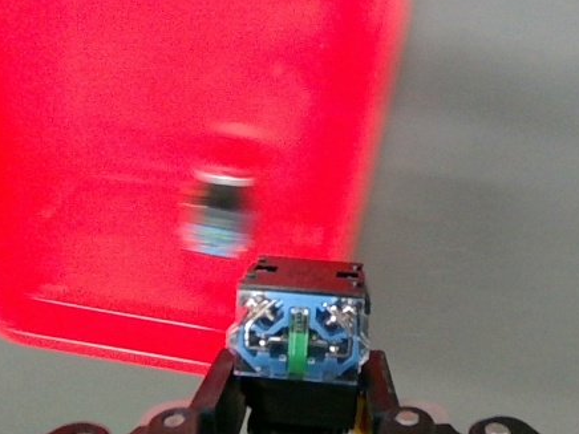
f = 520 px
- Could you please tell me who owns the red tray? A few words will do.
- Sorry, the photo can't show that.
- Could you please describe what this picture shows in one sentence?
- A black gripper is near a small blue, black and clear component with a green strip, next to a red tray on a grey surface, with another small blurry object in the tray.
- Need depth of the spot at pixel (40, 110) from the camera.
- Around 36.1cm.
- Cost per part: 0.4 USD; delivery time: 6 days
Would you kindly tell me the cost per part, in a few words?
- 0.4 USD per part
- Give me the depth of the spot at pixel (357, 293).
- The spot at pixel (357, 293) sits about 14.2cm away.
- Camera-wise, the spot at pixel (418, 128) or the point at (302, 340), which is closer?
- It's the point at (302, 340).
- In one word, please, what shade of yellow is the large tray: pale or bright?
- Red
